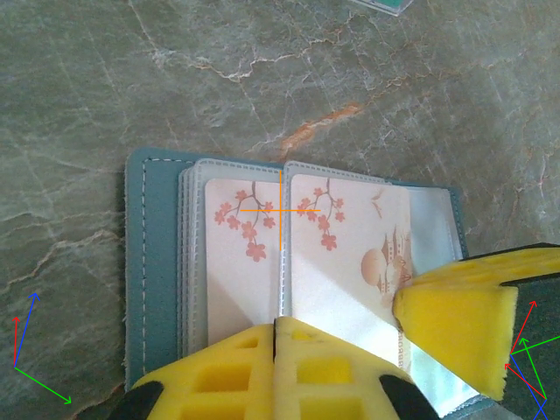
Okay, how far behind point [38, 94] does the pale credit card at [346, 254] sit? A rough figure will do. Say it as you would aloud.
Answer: three centimetres
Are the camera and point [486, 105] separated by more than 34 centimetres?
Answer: no
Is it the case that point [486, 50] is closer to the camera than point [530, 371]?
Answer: no
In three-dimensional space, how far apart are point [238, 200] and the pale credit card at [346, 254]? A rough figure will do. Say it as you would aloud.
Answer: four centimetres
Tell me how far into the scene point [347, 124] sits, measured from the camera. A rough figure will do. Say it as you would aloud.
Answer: fifteen centimetres
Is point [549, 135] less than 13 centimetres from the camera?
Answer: no
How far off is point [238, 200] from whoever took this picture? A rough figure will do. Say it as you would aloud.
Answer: ten centimetres
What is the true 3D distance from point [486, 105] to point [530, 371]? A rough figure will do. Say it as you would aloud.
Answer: nineteen centimetres
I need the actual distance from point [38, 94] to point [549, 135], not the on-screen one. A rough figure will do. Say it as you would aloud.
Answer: thirty-seven centimetres
